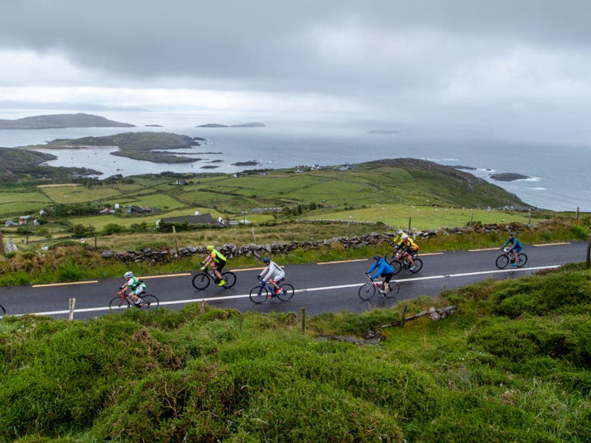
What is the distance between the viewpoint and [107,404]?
18.5 feet

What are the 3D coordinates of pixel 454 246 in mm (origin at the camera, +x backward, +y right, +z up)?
(-21075, 8425, -1347)

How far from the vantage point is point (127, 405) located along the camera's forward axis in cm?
509

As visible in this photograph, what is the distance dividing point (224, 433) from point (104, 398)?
2.33 meters

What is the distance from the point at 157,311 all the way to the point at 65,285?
246 inches

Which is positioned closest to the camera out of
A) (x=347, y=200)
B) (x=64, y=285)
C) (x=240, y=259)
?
(x=64, y=285)

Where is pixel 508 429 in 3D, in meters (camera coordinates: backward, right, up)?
(-4.95, 2.63, -2.59)

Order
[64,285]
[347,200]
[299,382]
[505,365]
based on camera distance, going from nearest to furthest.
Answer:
[299,382] < [505,365] < [64,285] < [347,200]

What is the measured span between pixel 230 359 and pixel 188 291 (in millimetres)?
8193

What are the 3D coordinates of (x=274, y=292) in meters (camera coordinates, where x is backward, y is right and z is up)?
(-13.29, -0.76, -2.49)

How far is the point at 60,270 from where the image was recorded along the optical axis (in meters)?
14.7

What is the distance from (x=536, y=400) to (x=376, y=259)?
7.77 metres

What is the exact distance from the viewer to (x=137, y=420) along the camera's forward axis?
4.78 m

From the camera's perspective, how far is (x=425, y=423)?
518 centimetres

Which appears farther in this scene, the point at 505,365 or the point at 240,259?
the point at 240,259

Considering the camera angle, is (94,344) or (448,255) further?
(448,255)

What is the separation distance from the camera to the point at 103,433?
4.83 meters

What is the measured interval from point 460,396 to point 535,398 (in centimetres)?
108

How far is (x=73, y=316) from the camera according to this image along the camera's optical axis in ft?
38.2

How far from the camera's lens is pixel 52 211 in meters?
74.2

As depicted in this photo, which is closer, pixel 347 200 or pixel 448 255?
pixel 448 255

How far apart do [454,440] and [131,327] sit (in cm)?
577

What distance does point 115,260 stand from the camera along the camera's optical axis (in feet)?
52.5
